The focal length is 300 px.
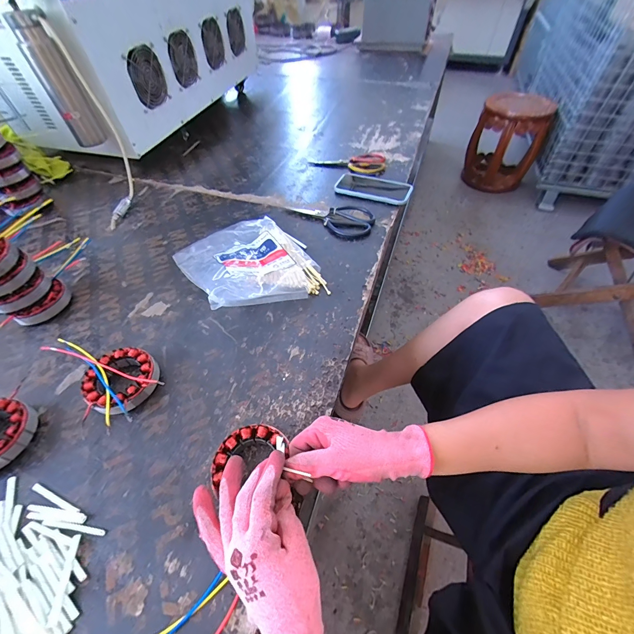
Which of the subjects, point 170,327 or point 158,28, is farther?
point 158,28

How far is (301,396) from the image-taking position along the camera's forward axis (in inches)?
15.77

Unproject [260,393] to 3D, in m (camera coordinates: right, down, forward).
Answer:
(-0.076, 0.102, 0.407)

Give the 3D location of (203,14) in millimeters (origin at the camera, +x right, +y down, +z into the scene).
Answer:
(-311, -831, 836)

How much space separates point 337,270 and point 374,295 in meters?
0.516

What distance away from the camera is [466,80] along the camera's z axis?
6.879 feet

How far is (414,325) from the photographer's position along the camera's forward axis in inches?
44.92

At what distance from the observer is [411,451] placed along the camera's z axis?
29.6 centimetres

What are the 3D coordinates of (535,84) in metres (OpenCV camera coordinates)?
(1.282, -1.363, 1.784)

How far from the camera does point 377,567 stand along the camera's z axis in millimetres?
725

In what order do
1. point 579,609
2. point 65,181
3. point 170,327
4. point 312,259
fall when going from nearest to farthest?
point 579,609 → point 170,327 → point 312,259 → point 65,181

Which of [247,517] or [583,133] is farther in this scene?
[583,133]

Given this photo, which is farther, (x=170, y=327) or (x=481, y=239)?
(x=481, y=239)

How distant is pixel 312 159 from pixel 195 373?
0.665 metres

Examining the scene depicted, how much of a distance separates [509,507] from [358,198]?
23.72 inches

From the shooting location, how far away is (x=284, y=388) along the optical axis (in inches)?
16.11

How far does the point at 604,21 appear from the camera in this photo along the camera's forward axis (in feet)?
3.714

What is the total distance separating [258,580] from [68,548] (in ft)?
0.689

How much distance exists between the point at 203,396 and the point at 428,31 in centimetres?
178.2

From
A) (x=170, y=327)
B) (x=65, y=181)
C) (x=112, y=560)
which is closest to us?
(x=112, y=560)

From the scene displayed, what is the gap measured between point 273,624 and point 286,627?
0.036 ft

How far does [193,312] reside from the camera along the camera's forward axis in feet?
1.641

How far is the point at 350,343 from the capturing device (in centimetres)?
44.8
